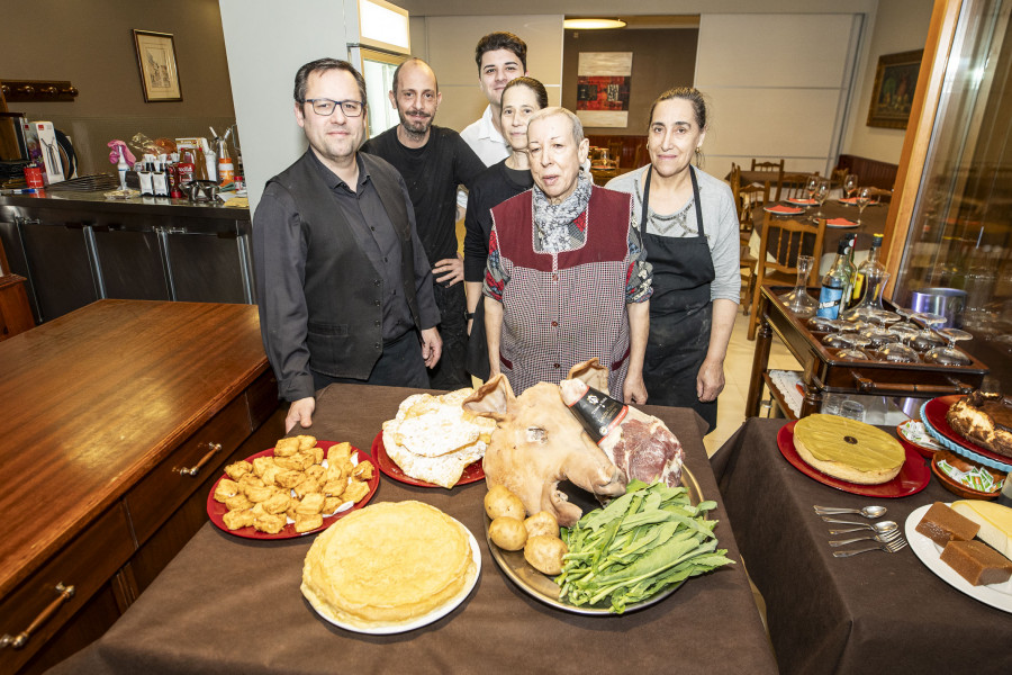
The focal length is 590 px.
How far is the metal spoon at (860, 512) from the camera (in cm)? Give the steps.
Edges: (814, 511), (886, 511)
Actual size across the view ≈ 16.3 cm
Size in the image = 886 - 814 = 72 px
Distance = focal length × actual size / size in the image = 590 × 16.3 / 72 = 133.6 cm
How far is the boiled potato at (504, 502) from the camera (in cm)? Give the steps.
Edges: (484, 506), (524, 506)
Actual size across the view ≈ 7.7 cm
Size in the image = 524 - 484 = 40 px
Distance = focal length × actual size / size in the image = 590 × 7.7 / 40 = 113.6 cm
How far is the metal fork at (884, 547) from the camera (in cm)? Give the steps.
Edges: (835, 557), (905, 538)
Actual size across the view ≈ 15.2 cm
Size in the image = √((905 - 835)² + (557 - 538)²) = 73 px
Distance = focal length × actual size / size in the image = 590 × 15.2 / 73 = 122.8 cm
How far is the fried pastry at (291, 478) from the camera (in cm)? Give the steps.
Edges: (274, 477), (305, 478)
Actual size across the view ≈ 6.8 cm
Size in the image = √((305 - 274)² + (478 - 477)²) = 31 px
Distance = focal length × actual size / size in the image = 590 × 6.8 / 31 = 129.4 cm
